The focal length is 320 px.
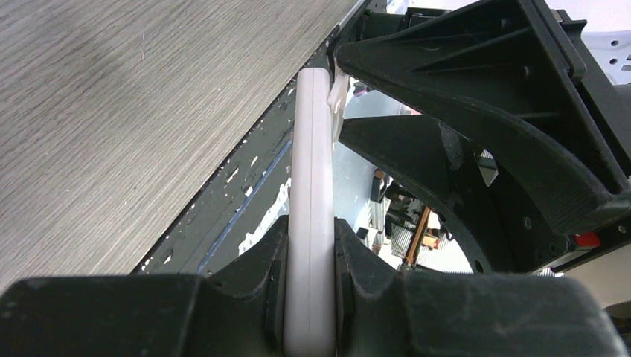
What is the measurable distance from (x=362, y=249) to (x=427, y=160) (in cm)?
9.9

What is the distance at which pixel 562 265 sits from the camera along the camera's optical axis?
13.5cm

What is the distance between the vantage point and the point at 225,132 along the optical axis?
0.29m

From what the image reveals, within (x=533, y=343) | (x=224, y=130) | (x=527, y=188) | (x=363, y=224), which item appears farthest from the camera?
(x=363, y=224)

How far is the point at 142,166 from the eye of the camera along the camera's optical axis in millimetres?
226

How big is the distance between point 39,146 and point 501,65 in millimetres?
229

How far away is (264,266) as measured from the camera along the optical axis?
8.4 cm

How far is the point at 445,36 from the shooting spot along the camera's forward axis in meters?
0.14

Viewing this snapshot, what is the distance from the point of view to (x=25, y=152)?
164 millimetres

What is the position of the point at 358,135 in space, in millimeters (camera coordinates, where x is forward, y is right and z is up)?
(189, 25, 26)

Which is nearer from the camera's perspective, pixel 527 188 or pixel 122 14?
pixel 527 188

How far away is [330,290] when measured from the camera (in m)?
0.10

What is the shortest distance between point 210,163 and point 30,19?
0.504ft

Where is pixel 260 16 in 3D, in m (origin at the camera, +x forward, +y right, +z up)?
(0.290, -0.050, 0.148)

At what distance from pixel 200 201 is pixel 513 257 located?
24.0 centimetres

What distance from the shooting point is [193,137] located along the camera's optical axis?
0.855 ft

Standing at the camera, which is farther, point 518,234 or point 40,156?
point 40,156

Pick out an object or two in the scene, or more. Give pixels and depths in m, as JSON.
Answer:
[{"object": "remote", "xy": [311, 149], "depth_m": 0.129}]
